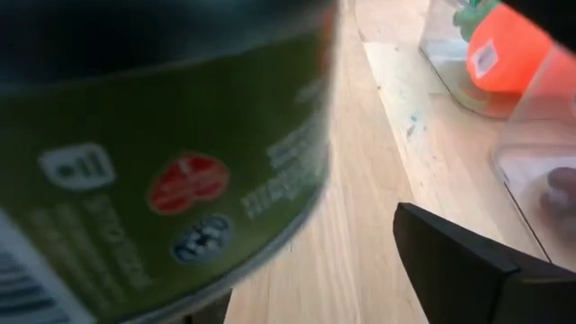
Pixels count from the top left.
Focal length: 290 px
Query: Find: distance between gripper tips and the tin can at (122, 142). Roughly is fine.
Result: 8 centimeters.
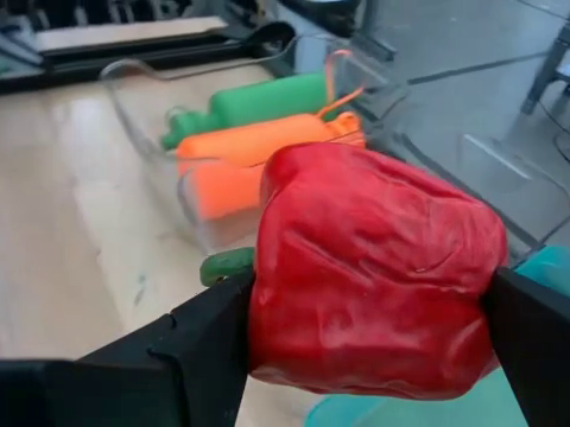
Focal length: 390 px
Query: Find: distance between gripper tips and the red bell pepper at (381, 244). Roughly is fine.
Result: 3 centimeters.
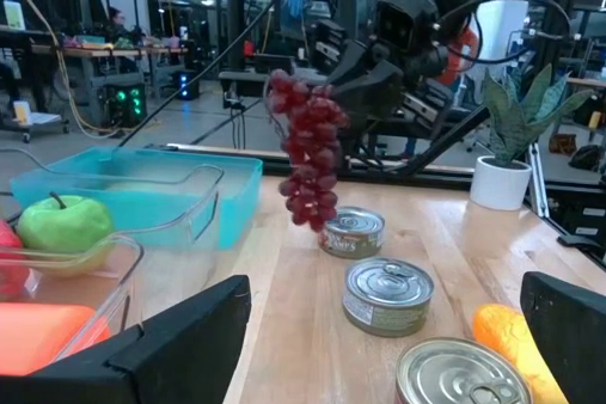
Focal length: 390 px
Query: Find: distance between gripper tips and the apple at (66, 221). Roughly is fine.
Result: 38 centimeters.
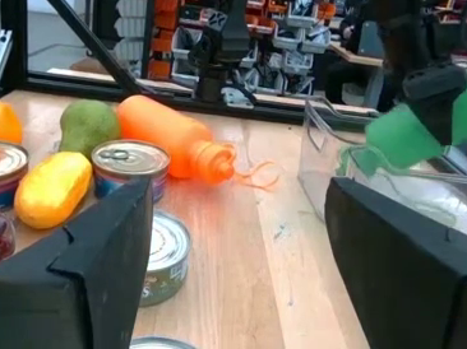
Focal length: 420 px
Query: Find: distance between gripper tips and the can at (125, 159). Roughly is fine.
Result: 35 centimeters.
